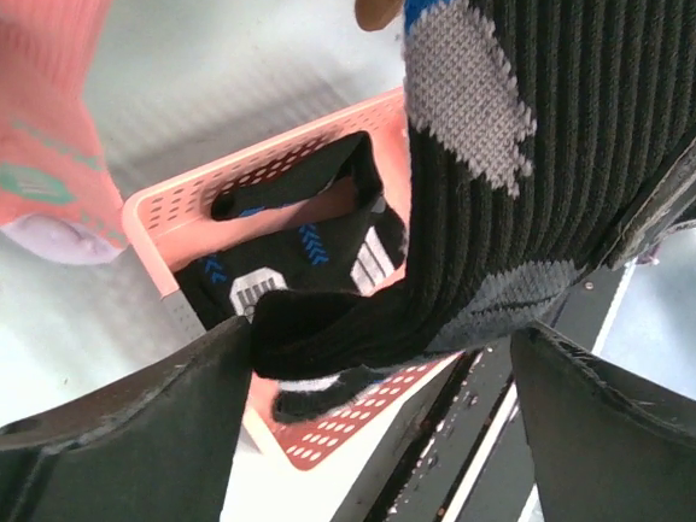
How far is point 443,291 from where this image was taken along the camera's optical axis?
0.342ft

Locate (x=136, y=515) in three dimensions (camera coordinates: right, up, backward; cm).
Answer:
(-3.2, -3.9, -8.2)

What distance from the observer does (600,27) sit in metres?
0.09

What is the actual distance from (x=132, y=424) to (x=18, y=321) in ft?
1.10

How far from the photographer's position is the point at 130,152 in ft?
1.38

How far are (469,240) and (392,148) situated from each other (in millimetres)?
432

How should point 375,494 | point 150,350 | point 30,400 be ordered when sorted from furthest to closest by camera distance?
1. point 375,494
2. point 150,350
3. point 30,400

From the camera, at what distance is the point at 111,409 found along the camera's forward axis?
0.278ft

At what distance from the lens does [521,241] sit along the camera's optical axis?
0.341 ft

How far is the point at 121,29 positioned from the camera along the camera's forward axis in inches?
17.52

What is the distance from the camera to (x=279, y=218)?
0.46 metres

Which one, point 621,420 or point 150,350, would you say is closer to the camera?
point 621,420

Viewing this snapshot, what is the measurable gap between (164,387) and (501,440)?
0.45m

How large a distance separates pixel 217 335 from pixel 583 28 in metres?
0.10

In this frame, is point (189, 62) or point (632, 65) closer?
point (632, 65)

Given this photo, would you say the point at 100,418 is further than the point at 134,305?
No

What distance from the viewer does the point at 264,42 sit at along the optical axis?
19.60 inches

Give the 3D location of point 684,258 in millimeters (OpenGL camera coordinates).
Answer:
(468, 3, -683)

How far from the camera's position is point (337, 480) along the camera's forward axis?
1.366 ft

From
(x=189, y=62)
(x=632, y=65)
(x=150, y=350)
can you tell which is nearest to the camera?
(x=632, y=65)

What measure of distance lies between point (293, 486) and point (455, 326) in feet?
1.11

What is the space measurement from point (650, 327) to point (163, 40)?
621 mm

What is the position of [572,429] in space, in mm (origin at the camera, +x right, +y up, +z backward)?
(43, -33, -96)
